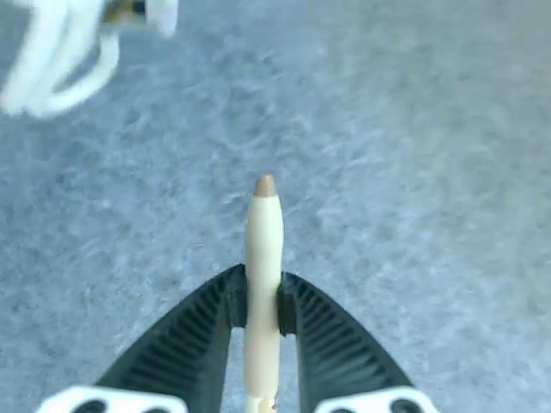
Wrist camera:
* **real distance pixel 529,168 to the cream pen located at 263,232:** 0.21 metres
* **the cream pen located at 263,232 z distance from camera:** 0.12 metres
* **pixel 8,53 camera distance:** 0.20 metres
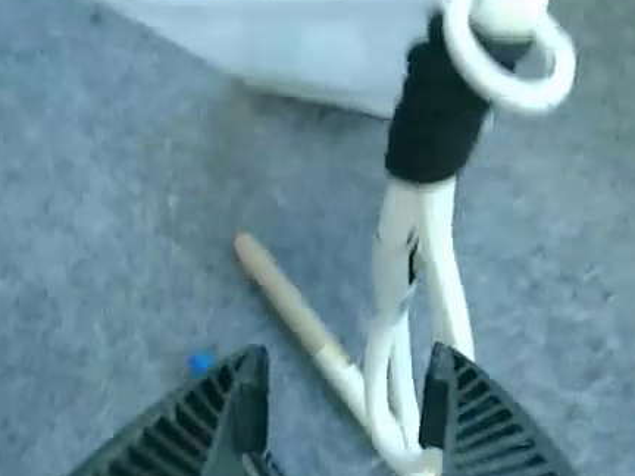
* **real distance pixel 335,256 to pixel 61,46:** 0.20 metres
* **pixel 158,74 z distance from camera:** 0.34 metres
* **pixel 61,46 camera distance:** 0.35 metres
